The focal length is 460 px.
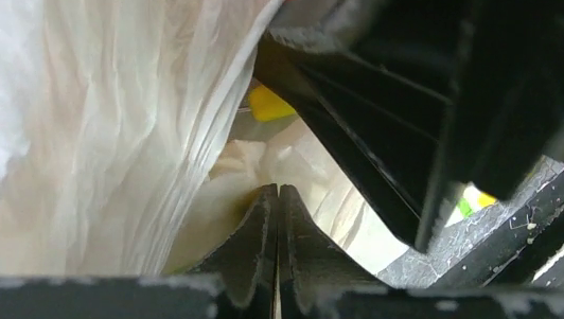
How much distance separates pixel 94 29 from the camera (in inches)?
6.33

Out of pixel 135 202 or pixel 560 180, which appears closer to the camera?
pixel 135 202

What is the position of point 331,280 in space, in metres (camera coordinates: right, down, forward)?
(0.008, 0.020, 0.079)

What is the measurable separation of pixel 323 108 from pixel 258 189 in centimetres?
4.6

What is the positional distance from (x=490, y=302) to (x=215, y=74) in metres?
0.135

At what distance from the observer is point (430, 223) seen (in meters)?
0.098

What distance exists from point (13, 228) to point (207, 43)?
0.302ft

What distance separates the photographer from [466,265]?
0.234m

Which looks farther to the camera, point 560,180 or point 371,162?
point 560,180

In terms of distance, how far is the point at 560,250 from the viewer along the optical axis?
23.9cm

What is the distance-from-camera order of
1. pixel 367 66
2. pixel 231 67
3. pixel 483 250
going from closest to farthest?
pixel 367 66, pixel 231 67, pixel 483 250

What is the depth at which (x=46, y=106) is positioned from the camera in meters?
0.160

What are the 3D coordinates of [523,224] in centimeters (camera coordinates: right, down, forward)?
(13.0, 3.5, 24.7)

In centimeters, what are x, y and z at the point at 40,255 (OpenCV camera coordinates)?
(-8.5, 3.4, 16.2)

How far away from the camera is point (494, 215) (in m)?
0.234

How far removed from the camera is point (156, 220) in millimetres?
164

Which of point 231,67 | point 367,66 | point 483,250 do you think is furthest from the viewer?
point 483,250

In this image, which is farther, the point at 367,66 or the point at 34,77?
the point at 34,77

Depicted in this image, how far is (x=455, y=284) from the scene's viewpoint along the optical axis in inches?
9.15

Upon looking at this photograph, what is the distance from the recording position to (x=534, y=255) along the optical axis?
0.242 m

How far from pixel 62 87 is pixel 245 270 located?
0.376ft

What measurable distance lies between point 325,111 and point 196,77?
57mm

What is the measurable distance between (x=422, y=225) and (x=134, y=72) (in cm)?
11.4
